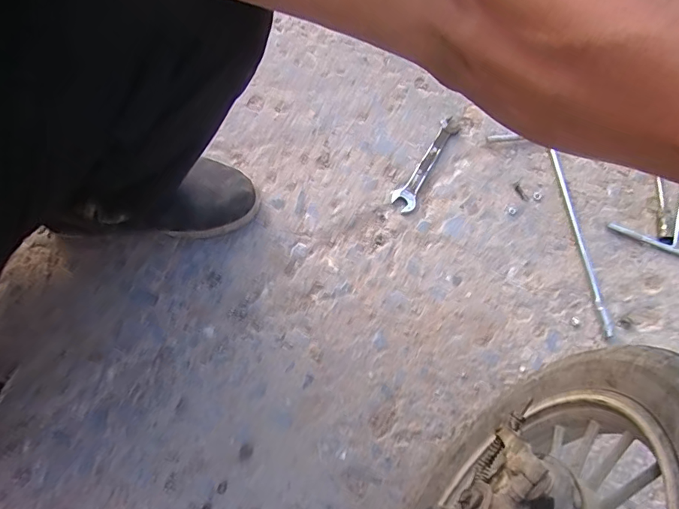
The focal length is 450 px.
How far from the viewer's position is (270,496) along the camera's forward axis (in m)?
0.515

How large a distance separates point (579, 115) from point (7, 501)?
2.158ft

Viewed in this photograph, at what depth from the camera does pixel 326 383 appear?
1.806 feet

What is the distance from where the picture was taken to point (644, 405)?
0.983ft

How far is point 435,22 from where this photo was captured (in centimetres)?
23.1

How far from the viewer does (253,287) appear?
588mm

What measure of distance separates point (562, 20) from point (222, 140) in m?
0.517

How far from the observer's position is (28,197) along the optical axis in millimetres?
353

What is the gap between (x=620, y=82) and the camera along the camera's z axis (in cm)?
19.6

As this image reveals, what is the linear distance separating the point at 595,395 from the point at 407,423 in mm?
232

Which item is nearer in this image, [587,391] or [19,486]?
[587,391]

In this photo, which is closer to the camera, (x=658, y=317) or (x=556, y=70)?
(x=556, y=70)

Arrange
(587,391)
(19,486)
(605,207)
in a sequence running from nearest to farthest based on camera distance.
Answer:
(587,391)
(19,486)
(605,207)

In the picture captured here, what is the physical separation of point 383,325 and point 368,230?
12.7 cm

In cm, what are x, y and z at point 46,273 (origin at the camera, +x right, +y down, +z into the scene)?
(-35.8, 2.4, 60.0)

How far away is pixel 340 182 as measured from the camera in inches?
24.58

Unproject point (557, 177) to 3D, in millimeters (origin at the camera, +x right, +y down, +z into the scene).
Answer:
(302, -107, 602)

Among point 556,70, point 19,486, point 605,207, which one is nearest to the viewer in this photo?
point 556,70

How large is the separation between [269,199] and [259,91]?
0.546 ft

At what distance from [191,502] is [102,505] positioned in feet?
0.314

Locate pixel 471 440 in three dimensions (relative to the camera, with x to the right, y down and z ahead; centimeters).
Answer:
(14.0, 19.6, 46.8)

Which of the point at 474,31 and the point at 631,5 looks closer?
the point at 631,5

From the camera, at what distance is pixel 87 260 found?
23.65 inches
